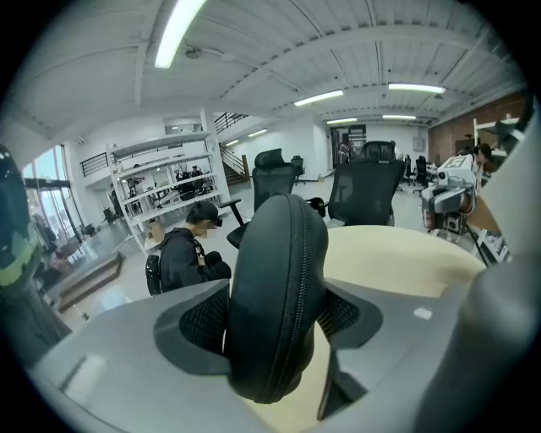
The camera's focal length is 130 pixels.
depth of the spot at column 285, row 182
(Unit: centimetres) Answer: 112.5 centimetres
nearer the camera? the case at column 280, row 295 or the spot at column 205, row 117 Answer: The case at column 280, row 295
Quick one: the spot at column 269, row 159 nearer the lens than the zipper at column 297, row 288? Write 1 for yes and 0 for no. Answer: 0
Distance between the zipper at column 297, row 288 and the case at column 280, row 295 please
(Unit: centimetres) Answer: 1.2 centimetres
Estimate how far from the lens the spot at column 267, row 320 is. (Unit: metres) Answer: 0.072 metres
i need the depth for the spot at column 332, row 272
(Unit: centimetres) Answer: 34.5 centimetres
